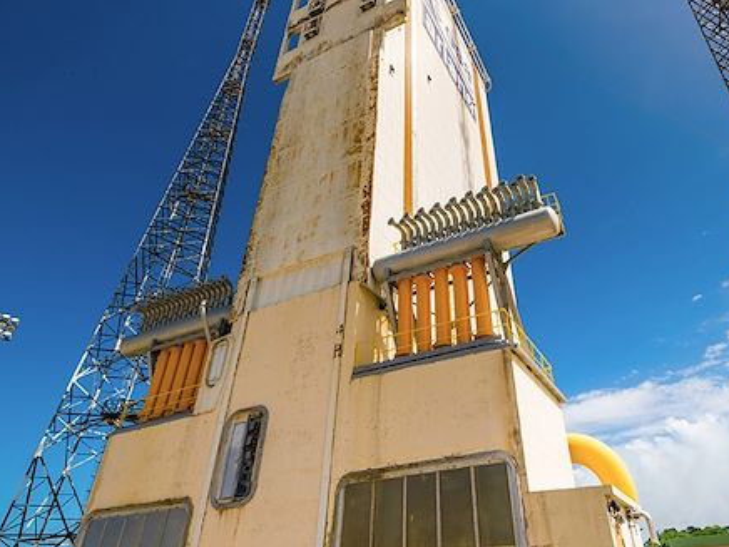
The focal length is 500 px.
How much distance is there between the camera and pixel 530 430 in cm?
901

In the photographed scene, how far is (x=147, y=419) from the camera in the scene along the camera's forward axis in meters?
14.9

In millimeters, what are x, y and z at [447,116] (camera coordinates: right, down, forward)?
(3321, -6143, 18913)

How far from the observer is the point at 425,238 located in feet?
41.6

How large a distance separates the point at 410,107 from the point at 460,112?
5139mm

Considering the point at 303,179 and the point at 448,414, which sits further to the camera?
the point at 303,179

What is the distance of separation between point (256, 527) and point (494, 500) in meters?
5.02

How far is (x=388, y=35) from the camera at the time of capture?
17.1 m

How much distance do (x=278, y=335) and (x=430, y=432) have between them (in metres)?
5.00

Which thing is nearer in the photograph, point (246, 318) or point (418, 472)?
point (418, 472)

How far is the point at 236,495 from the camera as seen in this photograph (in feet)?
37.9

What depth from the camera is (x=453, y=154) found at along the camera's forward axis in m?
18.4

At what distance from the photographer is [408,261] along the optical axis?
11896mm

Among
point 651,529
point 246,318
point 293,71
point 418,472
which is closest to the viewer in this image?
point 418,472

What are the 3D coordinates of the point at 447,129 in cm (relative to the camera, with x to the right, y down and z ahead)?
(324, -549, 1849)

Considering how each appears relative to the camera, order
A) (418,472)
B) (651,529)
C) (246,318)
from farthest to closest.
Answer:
(246,318) > (651,529) > (418,472)

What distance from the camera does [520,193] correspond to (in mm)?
11399

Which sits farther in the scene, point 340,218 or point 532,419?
point 340,218

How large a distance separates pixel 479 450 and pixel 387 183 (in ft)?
25.7

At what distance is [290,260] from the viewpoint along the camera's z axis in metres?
14.2

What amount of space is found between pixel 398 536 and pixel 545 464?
3.00 meters

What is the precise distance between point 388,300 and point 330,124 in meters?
6.61

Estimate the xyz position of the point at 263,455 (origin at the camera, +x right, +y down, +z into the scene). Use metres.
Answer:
(-1.99, 3.82, 11.50)
